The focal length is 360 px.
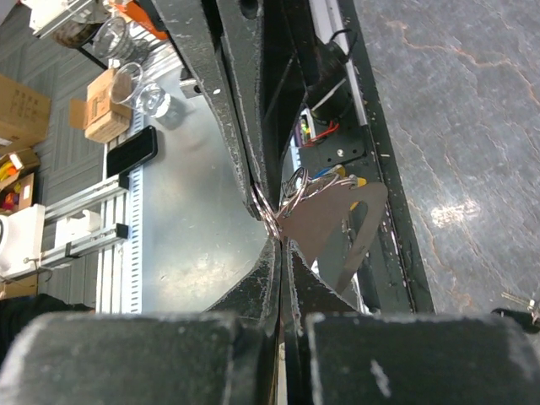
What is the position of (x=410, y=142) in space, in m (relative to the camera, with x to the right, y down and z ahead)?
(0.198, -0.085, 0.502)

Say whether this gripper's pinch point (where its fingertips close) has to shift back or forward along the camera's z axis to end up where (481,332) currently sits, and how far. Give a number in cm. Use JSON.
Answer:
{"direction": "back", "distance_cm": 11.7}

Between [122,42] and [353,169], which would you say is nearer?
[353,169]

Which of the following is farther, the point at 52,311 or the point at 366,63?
the point at 52,311

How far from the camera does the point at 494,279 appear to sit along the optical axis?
409 mm

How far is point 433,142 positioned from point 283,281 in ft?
1.50

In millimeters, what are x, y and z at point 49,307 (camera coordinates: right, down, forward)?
(-546, 261, 919)

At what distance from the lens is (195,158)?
704mm

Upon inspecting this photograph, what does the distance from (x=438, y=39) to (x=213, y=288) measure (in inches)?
20.32

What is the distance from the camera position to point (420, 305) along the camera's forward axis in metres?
0.45

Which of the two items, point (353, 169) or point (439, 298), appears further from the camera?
point (353, 169)

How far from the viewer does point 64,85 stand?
2744 mm

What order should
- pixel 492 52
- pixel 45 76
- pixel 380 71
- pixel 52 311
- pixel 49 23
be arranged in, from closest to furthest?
pixel 492 52
pixel 380 71
pixel 52 311
pixel 49 23
pixel 45 76

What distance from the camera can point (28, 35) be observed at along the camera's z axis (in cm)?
334.3

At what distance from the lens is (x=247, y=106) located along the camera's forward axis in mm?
146

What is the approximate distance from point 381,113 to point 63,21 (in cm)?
108.9

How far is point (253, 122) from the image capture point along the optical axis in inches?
5.79

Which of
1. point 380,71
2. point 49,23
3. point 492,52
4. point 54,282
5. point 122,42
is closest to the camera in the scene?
point 492,52

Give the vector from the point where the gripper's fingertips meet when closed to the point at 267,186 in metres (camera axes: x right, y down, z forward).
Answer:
(-0.006, -0.025, 0.002)

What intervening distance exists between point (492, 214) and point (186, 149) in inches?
21.20

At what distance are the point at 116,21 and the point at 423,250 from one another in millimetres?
821

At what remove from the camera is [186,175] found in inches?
27.70

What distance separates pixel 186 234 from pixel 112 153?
0.31m

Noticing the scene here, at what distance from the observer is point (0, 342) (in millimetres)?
881

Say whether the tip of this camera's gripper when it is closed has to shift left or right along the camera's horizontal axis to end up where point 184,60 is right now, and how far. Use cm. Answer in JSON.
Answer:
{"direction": "left", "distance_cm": 4.1}

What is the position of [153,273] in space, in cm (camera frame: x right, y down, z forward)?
(-21.4, 13.1, 67.8)

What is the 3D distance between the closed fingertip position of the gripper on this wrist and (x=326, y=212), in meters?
0.03
